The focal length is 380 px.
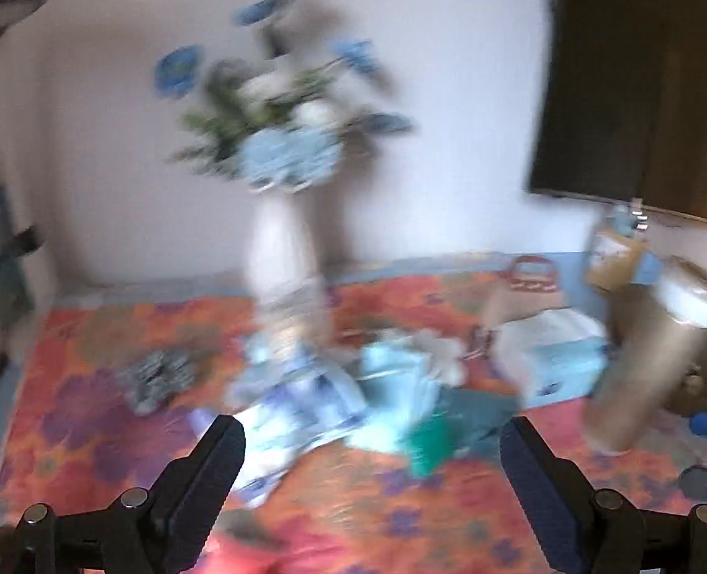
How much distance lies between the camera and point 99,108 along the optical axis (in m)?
0.37

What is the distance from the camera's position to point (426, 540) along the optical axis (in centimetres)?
23.5

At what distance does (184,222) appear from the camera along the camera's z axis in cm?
49.2

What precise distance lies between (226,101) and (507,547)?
49.7 centimetres

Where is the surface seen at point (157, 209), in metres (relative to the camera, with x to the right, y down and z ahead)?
(-0.268, -0.110, 0.470)

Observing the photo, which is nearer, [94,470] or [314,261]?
[94,470]

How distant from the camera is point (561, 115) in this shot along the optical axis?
0.44 m

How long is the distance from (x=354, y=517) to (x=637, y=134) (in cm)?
68.9

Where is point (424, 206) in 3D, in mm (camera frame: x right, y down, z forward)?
(109, -126, 581)

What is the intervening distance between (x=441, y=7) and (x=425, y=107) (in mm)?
158

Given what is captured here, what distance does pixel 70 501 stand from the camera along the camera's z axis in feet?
0.72

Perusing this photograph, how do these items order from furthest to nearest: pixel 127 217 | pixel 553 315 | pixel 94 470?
pixel 127 217 → pixel 553 315 → pixel 94 470

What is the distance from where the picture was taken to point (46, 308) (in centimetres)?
39.4

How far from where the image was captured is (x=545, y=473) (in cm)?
7.3

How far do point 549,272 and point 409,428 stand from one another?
0.27 m

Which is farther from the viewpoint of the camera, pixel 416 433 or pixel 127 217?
pixel 127 217

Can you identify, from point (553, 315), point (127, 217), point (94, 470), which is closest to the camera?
point (94, 470)

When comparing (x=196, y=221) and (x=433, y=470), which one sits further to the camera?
(x=196, y=221)

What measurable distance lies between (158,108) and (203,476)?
47.3 centimetres

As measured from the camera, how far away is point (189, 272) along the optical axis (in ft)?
1.74

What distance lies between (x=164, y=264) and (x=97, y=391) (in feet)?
0.76

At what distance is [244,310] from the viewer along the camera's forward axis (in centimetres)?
46.7

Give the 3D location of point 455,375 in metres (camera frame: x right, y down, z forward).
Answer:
(0.097, 0.083, 0.348)
